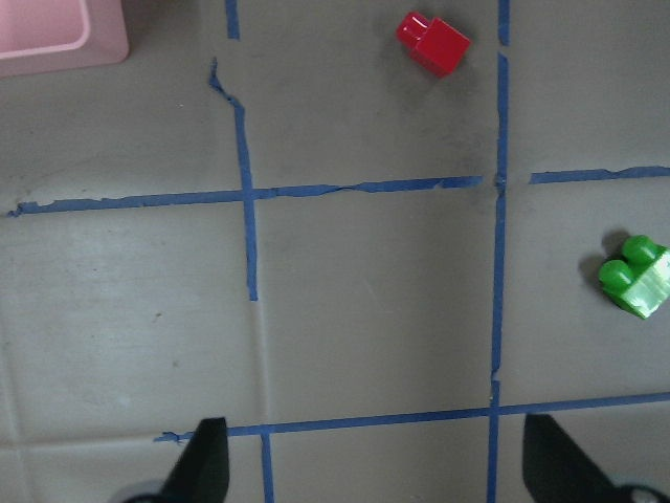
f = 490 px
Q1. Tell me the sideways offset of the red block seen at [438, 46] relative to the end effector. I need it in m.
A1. right by 0.069

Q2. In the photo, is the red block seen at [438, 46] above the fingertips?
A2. yes

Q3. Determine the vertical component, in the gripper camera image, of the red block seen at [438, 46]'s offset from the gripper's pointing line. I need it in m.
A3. up by 0.201

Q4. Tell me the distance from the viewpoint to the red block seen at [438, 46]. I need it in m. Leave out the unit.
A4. 0.399

